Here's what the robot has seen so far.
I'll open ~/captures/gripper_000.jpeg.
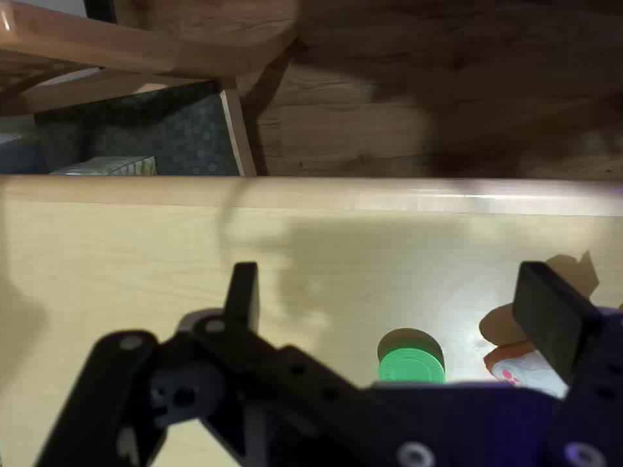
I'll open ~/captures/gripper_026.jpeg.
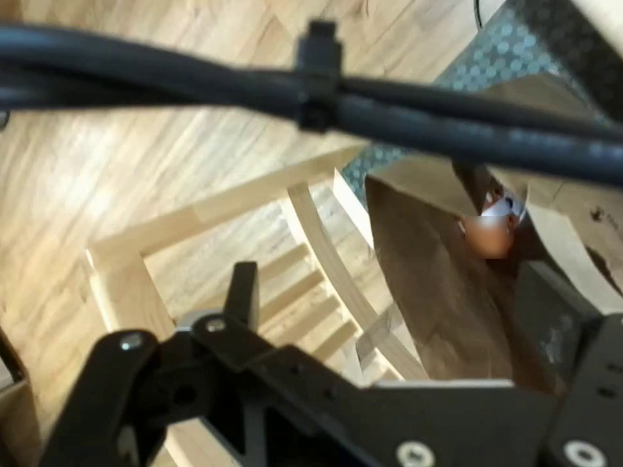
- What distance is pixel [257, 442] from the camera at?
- about 9.9 cm
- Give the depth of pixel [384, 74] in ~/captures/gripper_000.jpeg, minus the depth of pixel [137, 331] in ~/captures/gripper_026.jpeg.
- 109.2 cm
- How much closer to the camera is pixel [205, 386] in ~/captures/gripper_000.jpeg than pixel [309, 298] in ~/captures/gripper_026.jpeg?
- 58.2 cm
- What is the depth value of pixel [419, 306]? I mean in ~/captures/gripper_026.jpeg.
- about 38.8 cm
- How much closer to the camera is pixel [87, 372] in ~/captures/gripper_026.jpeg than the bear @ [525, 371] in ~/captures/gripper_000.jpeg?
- 34.7 cm
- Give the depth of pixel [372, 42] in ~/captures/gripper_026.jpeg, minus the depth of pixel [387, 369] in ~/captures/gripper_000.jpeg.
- 71.2 cm
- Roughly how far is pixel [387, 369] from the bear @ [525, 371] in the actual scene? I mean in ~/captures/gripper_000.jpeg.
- about 13.8 cm
